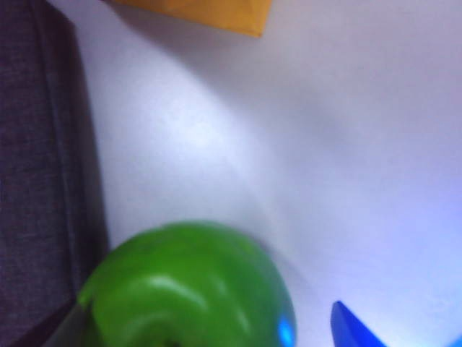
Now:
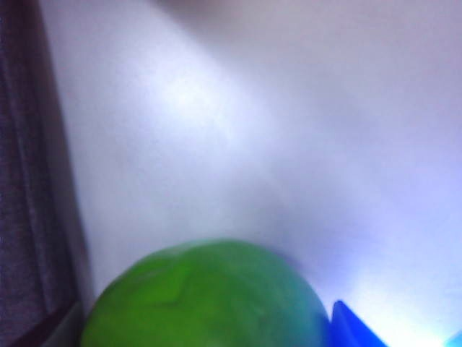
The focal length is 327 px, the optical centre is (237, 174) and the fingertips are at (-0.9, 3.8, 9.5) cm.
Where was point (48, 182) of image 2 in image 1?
[83, 200]
